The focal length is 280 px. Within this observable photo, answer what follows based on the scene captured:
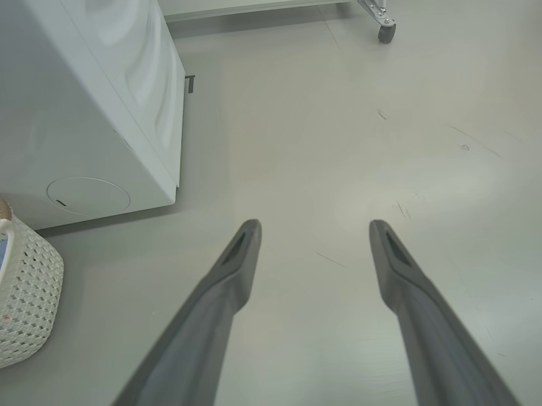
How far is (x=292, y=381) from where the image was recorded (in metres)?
0.339

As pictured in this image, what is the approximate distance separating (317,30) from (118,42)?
68.6 centimetres

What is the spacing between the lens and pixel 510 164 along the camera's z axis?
1.669ft

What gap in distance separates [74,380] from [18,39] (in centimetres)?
40.5

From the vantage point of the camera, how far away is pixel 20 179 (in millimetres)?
399

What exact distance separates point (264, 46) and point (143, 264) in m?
0.715

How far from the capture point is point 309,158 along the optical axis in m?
0.578

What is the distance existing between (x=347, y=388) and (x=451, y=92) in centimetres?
71.3

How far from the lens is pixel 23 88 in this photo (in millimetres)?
309

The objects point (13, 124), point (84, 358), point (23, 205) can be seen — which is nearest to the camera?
point (13, 124)

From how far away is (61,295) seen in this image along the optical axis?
452 millimetres

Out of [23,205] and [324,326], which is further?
[23,205]

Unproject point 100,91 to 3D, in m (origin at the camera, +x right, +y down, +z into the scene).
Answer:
(-0.193, -0.127, 0.341)

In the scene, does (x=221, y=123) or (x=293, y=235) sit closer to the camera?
(x=293, y=235)

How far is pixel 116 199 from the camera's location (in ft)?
1.523

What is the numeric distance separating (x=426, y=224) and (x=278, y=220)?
0.850 feet

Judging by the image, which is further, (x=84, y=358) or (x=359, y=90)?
(x=359, y=90)

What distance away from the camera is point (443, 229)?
17.39 inches

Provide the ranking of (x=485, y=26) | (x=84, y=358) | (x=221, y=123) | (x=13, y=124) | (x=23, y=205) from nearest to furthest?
(x=13, y=124), (x=84, y=358), (x=23, y=205), (x=221, y=123), (x=485, y=26)

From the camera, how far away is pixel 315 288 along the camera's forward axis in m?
0.410

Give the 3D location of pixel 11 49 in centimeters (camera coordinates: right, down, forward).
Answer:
(-24.2, -14.3, 28.1)

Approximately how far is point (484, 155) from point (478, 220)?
0.581 ft

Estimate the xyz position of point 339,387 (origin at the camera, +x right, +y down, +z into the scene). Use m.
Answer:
(0.085, 0.236, 0.327)
